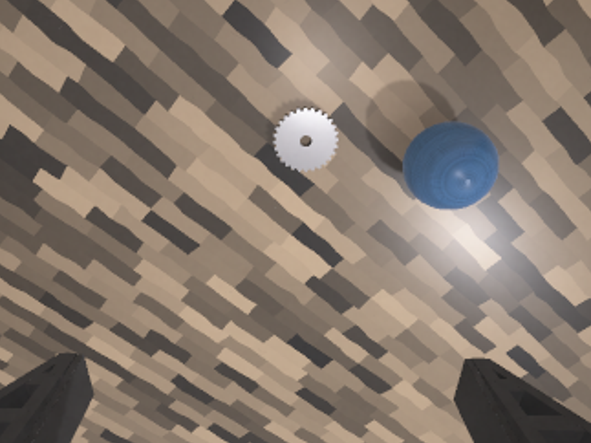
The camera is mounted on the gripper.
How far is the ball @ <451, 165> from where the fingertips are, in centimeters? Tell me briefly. Straight-line range from the fingertips to the ball @ <451, 165>: 18 cm.
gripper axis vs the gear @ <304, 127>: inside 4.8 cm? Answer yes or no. Yes
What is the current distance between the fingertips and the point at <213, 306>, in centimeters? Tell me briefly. Distance from the fingertips to the point at <213, 306>: 24 cm.
